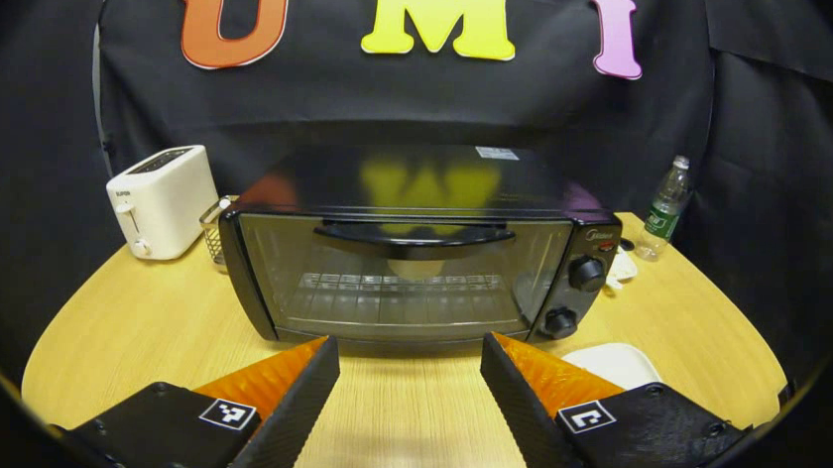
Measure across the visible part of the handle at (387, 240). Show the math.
Physical span ~ 12.9 cm
Edge pixels: (316, 239), (507, 243)
Span in pixels = sqrt((507 - 316)**2 + (243 - 239)**2) = 191 px
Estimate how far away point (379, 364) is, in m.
0.283
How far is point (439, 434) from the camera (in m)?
0.206
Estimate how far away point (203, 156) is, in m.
0.485
